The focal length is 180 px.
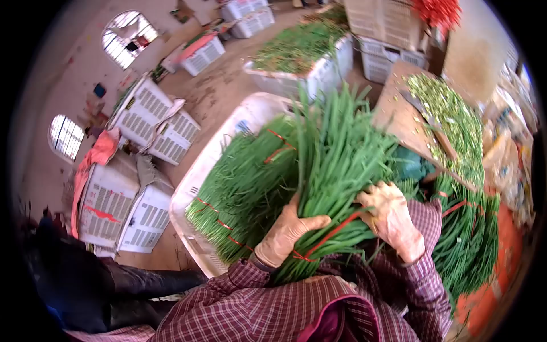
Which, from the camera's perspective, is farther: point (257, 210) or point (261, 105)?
point (261, 105)

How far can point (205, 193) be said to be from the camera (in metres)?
0.706

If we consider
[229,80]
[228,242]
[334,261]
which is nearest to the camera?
[334,261]

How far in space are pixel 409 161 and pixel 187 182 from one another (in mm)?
862

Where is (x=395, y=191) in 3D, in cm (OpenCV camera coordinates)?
(20.5, 3.5, 25.7)

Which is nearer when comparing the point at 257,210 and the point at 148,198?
the point at 257,210

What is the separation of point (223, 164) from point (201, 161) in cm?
9.9

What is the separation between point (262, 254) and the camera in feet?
0.986

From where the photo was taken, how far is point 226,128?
72.9 centimetres

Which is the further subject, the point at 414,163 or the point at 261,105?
the point at 261,105

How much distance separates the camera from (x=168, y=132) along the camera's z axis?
3.613 ft

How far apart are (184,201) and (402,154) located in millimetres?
871

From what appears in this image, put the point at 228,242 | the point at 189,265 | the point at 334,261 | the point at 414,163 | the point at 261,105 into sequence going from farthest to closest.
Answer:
the point at 189,265 > the point at 261,105 > the point at 228,242 > the point at 414,163 > the point at 334,261

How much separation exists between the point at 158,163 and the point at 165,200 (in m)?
0.453

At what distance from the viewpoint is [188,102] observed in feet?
5.773

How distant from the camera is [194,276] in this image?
624mm

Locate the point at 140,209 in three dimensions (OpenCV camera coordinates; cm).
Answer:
(-85.0, 23.1, 81.3)

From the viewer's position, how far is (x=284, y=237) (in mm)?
300

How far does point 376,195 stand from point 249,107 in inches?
26.53

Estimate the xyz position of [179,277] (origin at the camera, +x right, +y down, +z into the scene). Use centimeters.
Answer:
(-43.8, 46.9, 58.5)

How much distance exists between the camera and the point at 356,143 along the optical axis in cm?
27.0

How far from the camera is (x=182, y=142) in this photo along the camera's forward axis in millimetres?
1234

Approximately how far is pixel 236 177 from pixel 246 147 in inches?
5.77
